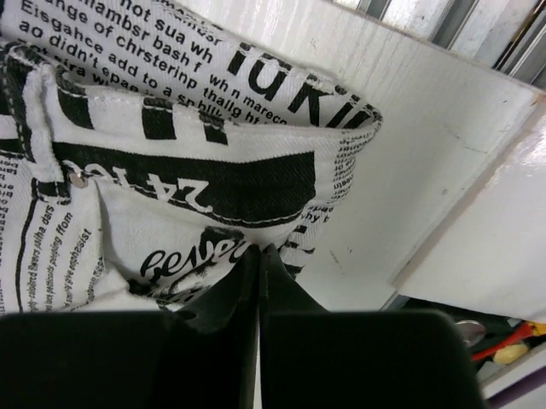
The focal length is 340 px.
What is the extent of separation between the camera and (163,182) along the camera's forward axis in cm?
11.4

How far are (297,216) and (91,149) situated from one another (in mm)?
73

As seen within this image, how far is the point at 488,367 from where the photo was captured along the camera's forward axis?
0.246m

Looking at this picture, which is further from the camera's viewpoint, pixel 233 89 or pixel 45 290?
pixel 45 290

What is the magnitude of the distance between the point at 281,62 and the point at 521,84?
0.088 metres

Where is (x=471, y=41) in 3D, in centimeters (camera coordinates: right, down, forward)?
(7.0, -5.9, 11.8)

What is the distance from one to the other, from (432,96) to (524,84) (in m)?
0.033

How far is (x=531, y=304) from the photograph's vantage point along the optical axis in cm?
18.9

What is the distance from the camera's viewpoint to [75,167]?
0.118 metres

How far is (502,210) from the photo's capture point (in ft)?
0.484

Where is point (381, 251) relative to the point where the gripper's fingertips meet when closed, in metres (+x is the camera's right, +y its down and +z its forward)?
(0.058, 0.003, 0.016)

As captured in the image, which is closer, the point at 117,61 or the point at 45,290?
the point at 117,61

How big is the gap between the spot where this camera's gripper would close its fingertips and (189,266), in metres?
0.033

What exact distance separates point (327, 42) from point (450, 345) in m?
0.103

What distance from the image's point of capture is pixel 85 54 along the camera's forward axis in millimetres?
102

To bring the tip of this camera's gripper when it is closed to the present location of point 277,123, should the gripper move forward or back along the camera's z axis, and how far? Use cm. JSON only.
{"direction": "back", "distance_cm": 3.2}

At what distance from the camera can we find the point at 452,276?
0.564 ft

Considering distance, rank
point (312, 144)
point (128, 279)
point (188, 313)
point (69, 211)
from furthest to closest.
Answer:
point (128, 279)
point (69, 211)
point (312, 144)
point (188, 313)

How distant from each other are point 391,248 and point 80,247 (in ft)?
0.457

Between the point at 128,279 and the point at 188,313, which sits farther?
the point at 128,279

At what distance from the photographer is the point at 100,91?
0.095m

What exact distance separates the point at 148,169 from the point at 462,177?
12.5 cm

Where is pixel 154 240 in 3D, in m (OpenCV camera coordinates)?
(-0.050, 0.014, 0.142)

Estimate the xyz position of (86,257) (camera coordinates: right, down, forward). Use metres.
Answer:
(-0.079, 0.021, 0.141)

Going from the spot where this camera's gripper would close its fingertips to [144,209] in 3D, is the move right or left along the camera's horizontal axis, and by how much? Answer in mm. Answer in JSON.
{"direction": "left", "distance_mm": 46}

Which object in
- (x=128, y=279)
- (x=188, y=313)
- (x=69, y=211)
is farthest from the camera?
(x=128, y=279)

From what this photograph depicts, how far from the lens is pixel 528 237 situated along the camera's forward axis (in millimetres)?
157
